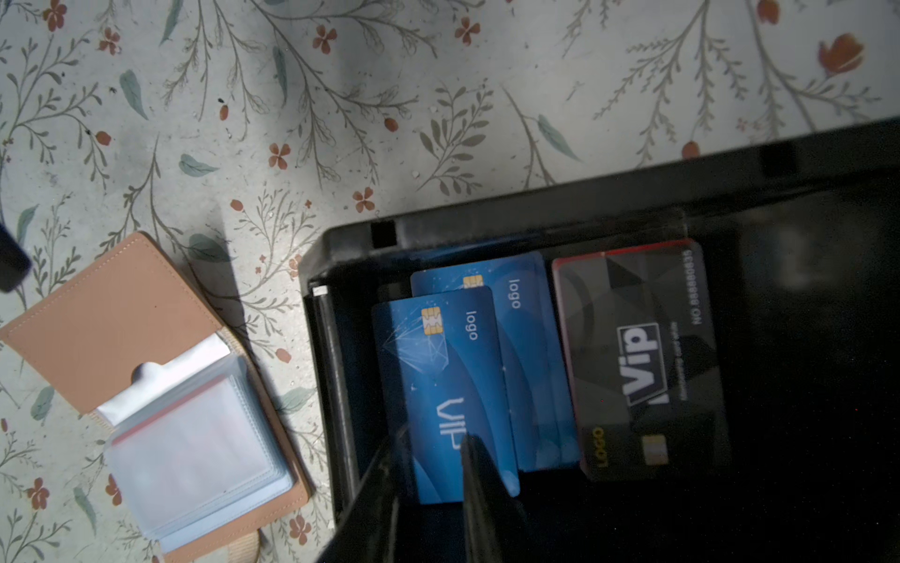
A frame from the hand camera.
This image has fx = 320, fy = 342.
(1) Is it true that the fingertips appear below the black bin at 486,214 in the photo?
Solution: yes
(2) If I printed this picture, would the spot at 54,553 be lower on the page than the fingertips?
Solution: yes
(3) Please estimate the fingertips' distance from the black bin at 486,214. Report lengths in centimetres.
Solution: 6.8 centimetres
